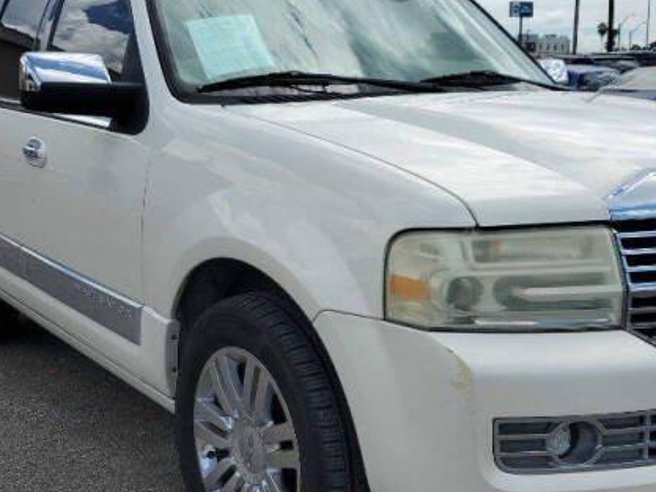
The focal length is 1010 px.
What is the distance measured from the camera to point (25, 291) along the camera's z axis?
4.12 m

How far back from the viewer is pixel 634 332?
218 centimetres

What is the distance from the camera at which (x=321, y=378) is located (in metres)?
2.38

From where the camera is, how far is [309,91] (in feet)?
10.2

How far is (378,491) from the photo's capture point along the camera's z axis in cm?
226

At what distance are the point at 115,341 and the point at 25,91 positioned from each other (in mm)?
872

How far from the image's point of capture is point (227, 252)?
2.66 meters

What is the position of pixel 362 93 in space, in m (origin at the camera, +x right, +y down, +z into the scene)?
(0.11, -0.48, 3.16)

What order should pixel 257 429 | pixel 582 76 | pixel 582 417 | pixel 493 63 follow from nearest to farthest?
pixel 582 417
pixel 257 429
pixel 493 63
pixel 582 76

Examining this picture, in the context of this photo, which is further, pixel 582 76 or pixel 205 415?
pixel 582 76

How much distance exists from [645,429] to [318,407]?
2.43ft

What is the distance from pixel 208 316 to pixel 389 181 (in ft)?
2.36

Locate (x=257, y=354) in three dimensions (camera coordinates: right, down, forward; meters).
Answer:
(-0.18, 0.27, 2.52)

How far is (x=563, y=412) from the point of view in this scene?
2.10 m

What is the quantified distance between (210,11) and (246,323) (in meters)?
1.25

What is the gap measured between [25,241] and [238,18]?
4.45 feet

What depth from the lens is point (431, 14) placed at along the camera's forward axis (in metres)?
3.80

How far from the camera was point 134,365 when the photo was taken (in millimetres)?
3271

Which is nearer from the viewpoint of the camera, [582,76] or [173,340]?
[173,340]

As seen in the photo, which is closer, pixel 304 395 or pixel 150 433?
pixel 304 395

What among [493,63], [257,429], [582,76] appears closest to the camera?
[257,429]

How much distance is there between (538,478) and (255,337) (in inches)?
30.7

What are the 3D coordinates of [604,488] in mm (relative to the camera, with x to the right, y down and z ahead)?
(599, 524, 2146)
